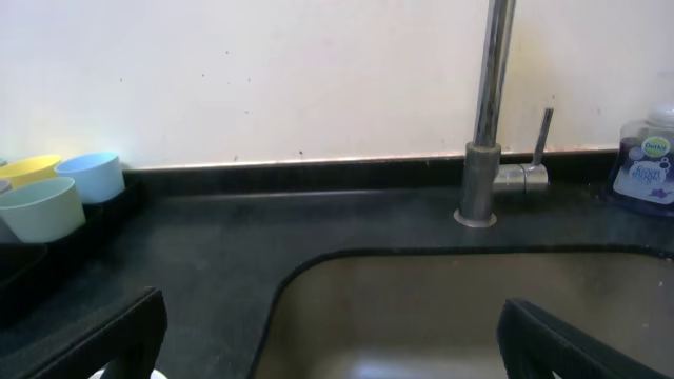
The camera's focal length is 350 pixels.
Input: State whether the soap bottle at (643, 158) appears left or right of the gripper.
Output: Should be right.
Input: How far does the hand have to reach forward to get level with the soap bottle at (643, 158)? Use centimetres.
Output: About 28.6 cm.
